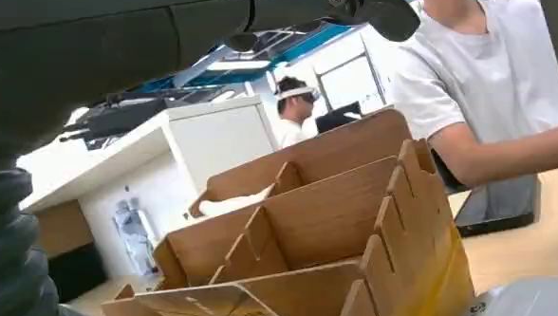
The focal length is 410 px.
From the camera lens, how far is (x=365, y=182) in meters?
0.24

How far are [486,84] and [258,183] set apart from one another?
2.195 feet

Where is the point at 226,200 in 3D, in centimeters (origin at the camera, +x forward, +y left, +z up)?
(35.6, 4.4, -3.7)

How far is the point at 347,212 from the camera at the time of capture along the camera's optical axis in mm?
252

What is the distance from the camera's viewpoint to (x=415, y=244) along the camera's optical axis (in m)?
0.20

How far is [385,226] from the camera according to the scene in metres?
0.18

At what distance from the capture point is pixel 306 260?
0.917ft

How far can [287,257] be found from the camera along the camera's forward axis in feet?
0.94

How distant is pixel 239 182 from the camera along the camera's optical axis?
1.139 ft

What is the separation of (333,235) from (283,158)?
7.9 cm

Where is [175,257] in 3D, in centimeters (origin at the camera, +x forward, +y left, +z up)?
(32.3, 8.0, -7.8)

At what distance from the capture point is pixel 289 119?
80.73 inches

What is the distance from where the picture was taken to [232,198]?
0.35 meters

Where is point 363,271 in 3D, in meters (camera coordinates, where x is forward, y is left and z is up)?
(0.158, -0.034, -0.045)
